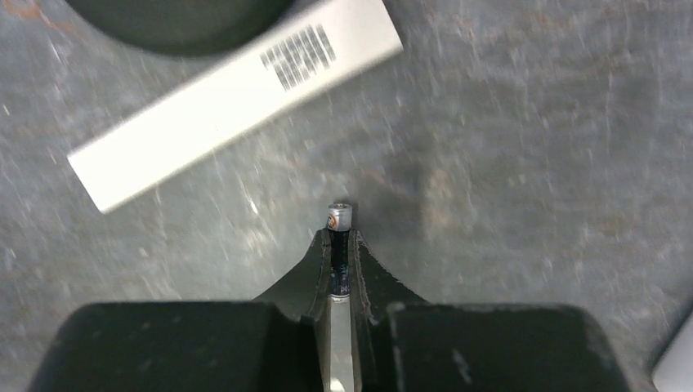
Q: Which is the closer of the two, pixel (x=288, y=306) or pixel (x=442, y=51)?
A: pixel (x=288, y=306)
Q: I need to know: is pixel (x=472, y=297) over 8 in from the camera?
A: No
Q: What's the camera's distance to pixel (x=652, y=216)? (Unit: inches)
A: 5.5
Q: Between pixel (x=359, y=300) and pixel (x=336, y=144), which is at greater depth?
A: pixel (x=336, y=144)
